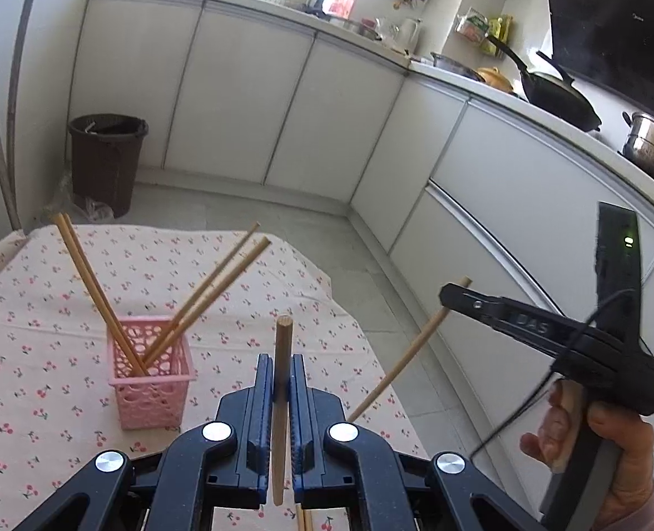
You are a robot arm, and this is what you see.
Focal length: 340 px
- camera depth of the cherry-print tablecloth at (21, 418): 22 cm
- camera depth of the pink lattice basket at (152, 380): 24 cm
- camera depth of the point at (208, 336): 43 cm
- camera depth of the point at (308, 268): 69 cm
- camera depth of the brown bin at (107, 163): 80 cm
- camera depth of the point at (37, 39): 46 cm
